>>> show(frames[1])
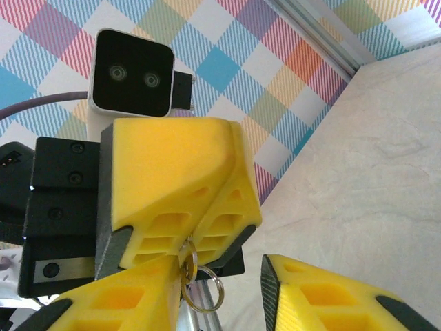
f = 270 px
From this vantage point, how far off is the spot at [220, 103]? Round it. roughly 71 centimeters
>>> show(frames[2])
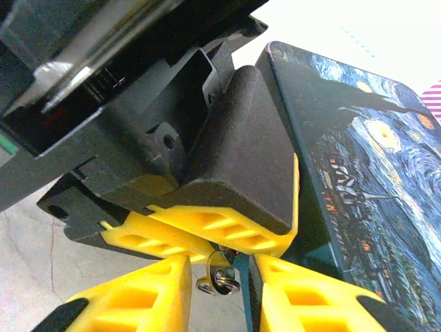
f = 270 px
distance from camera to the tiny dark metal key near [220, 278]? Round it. roughly 9 centimeters
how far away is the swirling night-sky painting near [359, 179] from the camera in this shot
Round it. roughly 12 centimeters
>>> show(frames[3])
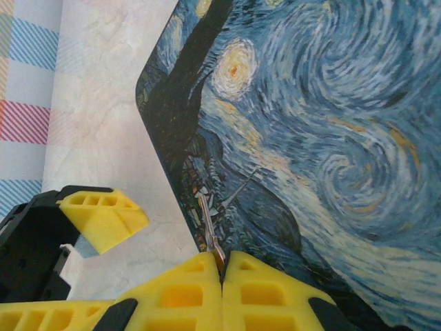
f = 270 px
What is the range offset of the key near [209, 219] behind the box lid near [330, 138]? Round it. roughly 3 centimeters
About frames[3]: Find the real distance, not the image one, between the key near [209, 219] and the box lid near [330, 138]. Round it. roughly 6 centimeters
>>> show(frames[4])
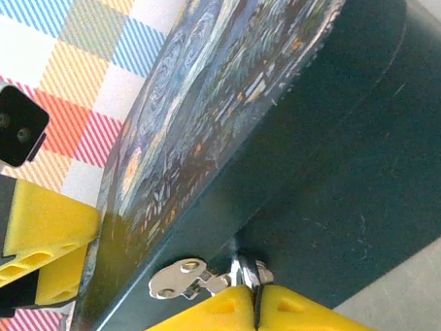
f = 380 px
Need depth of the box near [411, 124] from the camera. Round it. roughly 8 centimeters
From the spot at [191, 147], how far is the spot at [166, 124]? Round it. roughly 4 centimeters
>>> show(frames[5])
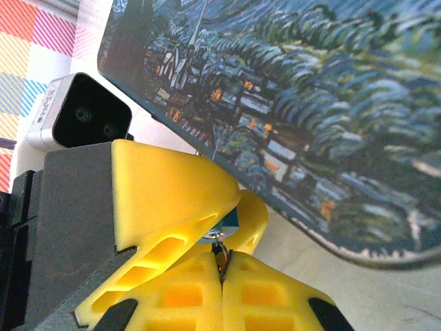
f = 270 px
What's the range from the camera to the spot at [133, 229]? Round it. roughly 7 centimeters
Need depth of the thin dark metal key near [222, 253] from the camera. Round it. roughly 9 centimeters
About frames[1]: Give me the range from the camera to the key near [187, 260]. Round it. roughly 10 centimeters
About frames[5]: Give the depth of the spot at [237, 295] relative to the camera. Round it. roughly 7 centimeters
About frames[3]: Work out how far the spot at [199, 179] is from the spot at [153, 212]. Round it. roughly 17 centimeters
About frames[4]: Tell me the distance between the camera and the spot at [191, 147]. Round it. roughly 10 centimeters
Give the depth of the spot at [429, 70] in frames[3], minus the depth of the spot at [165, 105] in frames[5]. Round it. -3 centimeters
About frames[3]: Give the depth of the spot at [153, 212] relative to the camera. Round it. roughly 28 centimeters
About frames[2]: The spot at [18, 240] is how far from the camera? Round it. roughly 12 centimeters
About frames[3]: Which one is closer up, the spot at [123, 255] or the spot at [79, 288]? the spot at [123, 255]
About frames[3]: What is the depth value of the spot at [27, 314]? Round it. roughly 13 centimeters
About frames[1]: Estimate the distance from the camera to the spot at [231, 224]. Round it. roughly 9 centimeters
